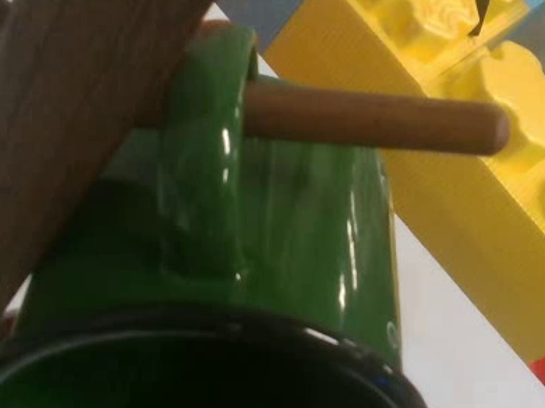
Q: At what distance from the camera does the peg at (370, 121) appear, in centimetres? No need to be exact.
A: 14 cm.
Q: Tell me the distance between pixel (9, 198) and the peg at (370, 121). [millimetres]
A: 66 mm.
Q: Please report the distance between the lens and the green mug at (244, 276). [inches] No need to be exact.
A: 6 in.
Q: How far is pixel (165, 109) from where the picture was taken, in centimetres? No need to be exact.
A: 14 cm.
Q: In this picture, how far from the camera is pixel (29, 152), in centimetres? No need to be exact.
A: 15 cm.
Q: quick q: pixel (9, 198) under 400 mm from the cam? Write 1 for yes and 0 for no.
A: 1
